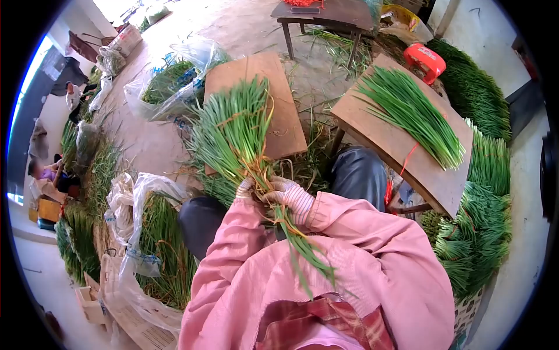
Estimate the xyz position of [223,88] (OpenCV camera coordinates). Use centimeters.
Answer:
(-23.0, -35.3, 62.1)

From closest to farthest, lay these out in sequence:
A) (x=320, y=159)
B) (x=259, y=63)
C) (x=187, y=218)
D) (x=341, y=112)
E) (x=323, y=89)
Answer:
(x=187, y=218)
(x=341, y=112)
(x=259, y=63)
(x=320, y=159)
(x=323, y=89)

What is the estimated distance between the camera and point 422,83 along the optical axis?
0.495 m

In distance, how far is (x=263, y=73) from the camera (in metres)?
0.662

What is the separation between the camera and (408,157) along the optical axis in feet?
1.518

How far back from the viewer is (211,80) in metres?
0.683

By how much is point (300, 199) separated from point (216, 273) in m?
0.243

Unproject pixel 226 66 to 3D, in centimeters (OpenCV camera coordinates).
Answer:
(-26.9, -53.7, 71.2)

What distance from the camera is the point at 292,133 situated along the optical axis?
1.880 ft

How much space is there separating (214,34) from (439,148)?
2.212 metres

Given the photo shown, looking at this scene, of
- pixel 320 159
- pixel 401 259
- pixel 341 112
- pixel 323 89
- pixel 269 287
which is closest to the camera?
pixel 269 287

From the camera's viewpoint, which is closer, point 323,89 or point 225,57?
point 225,57

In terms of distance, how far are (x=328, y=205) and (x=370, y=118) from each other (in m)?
0.342

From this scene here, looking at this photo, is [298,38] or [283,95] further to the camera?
[298,38]

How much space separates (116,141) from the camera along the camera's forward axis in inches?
50.07

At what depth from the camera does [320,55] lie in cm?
113.8

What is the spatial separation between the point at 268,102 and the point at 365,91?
13.79 inches

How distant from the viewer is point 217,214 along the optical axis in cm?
50.7

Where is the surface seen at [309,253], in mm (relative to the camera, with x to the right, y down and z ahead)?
(48, 132, 291)

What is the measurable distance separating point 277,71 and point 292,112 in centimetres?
22.6

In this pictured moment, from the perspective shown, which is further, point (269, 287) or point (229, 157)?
point (229, 157)

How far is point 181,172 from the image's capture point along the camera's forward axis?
101.0cm

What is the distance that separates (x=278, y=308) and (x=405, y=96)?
0.680 m
